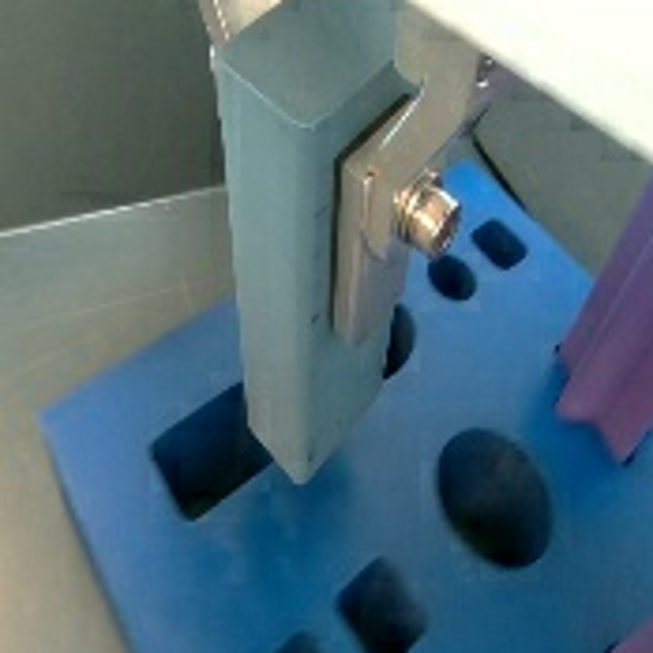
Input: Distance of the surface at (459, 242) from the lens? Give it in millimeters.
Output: 281 mm
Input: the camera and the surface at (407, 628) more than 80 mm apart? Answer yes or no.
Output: yes
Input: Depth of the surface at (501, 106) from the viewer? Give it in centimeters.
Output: 40.4 cm
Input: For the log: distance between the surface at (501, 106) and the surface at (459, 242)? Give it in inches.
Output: 6.1 in
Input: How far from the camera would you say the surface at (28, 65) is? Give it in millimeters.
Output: 286 mm
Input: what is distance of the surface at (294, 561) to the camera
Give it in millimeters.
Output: 188 mm
